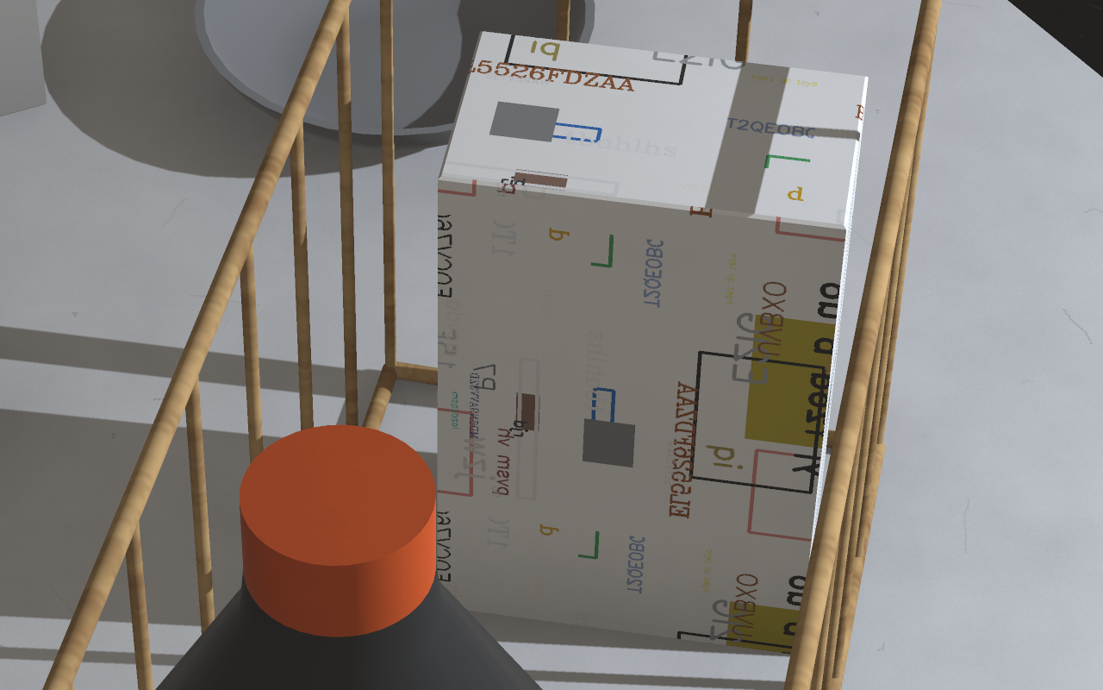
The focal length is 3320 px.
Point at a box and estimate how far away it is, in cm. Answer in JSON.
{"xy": [639, 335], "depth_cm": 82.7}
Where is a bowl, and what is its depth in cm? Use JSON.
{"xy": [422, 58], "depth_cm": 107.8}
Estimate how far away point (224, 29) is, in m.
1.064
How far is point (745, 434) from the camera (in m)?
0.844
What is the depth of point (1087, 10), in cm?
150.6
